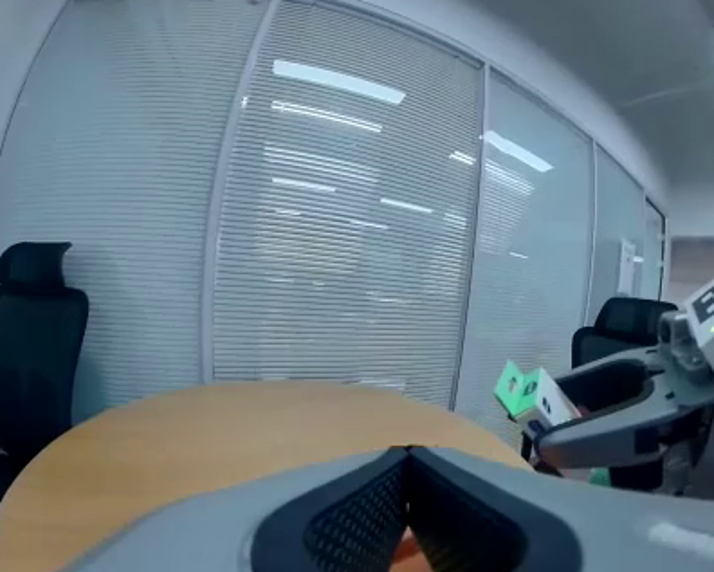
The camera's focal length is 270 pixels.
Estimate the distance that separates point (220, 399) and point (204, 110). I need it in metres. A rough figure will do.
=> roughly 1.01 metres
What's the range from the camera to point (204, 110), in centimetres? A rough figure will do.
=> It's 92 centimetres away.
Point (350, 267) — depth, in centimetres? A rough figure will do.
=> About 108 centimetres from the camera.
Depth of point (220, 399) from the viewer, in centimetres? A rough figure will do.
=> Around 71 centimetres.
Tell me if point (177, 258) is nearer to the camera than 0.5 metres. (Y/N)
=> N.
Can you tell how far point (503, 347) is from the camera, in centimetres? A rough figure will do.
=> Approximately 128 centimetres.
